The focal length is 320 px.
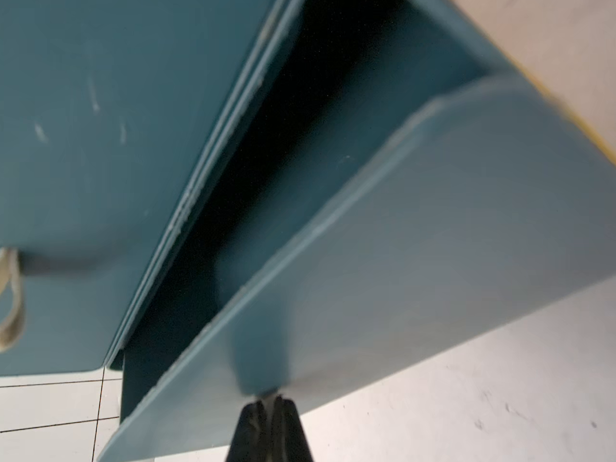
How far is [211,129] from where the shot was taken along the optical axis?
0.202 feet

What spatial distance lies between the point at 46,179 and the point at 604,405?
0.192 metres

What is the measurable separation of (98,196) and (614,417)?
0.184 meters

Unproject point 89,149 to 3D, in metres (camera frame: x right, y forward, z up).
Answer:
(-0.042, 0.058, 0.015)

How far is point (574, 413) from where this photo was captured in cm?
13.9

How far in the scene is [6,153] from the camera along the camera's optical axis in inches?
2.11

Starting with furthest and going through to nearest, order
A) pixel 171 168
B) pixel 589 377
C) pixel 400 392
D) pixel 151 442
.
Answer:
pixel 400 392 → pixel 589 377 → pixel 151 442 → pixel 171 168

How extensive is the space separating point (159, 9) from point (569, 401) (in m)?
0.183

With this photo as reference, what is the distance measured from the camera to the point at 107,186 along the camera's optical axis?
65mm

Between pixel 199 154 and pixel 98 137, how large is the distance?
0.019 m

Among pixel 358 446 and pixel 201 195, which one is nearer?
pixel 201 195

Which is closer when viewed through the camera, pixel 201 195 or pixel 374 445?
pixel 201 195

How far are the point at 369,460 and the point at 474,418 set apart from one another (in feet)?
0.244

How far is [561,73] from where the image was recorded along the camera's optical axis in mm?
164

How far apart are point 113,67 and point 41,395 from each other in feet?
2.144

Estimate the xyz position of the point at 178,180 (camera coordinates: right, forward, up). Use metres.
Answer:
(-0.029, 0.069, 0.010)

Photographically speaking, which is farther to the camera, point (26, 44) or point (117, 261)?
point (117, 261)

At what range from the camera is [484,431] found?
0.527 ft

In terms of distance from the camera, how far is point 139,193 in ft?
0.225

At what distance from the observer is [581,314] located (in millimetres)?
143

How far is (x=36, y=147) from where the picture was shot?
0.054 metres

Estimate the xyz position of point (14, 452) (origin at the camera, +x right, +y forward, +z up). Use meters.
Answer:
(-0.456, 0.443, -0.322)

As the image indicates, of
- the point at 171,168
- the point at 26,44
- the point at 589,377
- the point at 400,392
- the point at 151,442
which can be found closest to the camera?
the point at 26,44
